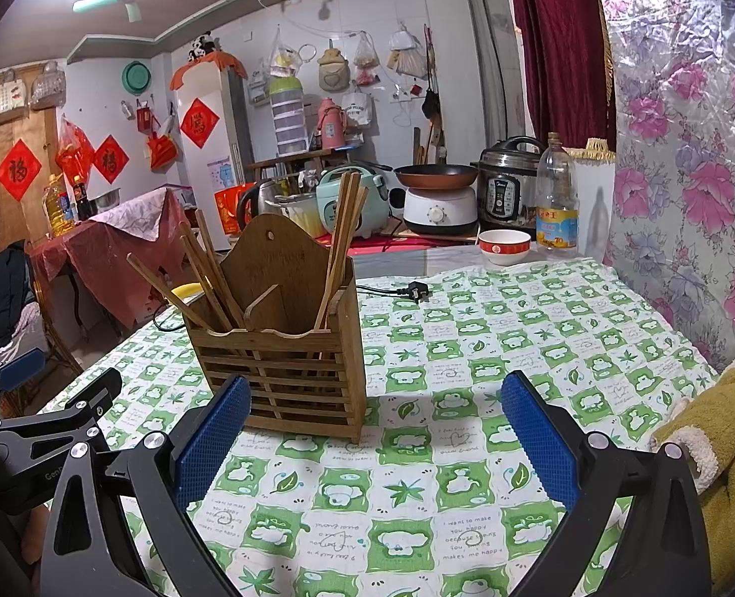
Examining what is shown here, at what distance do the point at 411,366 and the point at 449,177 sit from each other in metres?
0.583

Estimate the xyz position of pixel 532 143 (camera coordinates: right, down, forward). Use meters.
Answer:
(0.491, -0.464, 0.744)

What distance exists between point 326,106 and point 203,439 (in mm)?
2187

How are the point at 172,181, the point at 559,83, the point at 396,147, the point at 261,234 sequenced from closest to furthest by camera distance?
1. the point at 261,234
2. the point at 559,83
3. the point at 396,147
4. the point at 172,181

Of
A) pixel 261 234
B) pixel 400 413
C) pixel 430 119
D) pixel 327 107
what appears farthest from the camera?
pixel 430 119

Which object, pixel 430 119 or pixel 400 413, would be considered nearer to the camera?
pixel 400 413

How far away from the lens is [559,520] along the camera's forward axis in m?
0.145

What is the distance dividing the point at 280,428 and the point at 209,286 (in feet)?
0.488

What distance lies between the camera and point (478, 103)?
5.744ft

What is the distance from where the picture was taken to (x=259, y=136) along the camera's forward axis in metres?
2.277

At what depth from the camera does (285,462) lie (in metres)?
0.239

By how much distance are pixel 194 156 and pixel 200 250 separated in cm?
252.2

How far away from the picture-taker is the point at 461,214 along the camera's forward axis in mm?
810

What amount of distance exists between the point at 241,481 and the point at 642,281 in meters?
0.727

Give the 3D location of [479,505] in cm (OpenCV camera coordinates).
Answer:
(8.0, 15.2, 17.7)

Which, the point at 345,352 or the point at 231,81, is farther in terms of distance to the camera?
the point at 231,81

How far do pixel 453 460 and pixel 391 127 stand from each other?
7.847ft

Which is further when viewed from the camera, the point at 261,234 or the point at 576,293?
the point at 576,293

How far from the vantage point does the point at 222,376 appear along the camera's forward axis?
25.1 centimetres

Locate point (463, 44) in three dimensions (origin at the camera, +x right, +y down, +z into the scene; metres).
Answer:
(0.657, -1.767, 1.534)

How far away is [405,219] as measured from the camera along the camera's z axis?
0.902 metres

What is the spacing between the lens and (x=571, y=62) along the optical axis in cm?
50.3

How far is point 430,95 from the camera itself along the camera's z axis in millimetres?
1888
